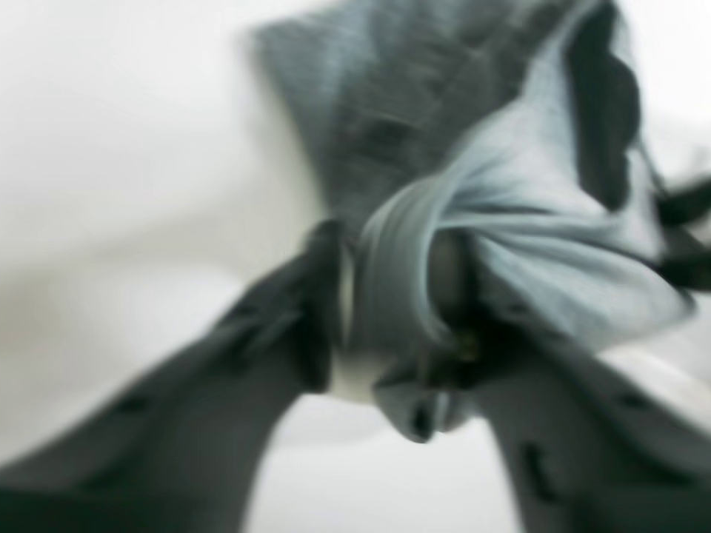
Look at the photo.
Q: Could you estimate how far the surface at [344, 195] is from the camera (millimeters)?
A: 212
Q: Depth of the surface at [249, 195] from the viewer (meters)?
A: 0.211
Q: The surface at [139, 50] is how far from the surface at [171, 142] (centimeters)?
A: 4.8
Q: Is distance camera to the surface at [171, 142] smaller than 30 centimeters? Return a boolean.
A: true
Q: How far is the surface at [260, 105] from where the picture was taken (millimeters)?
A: 214
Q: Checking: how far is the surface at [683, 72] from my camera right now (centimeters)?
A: 27.8
